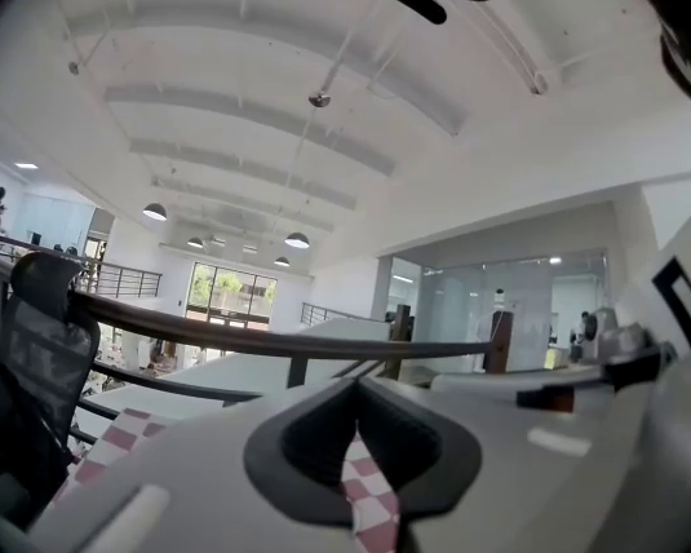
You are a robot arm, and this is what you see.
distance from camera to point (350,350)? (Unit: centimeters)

Around 71.9 cm

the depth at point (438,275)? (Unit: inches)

Around 179.9 in

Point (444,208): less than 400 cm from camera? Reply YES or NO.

YES

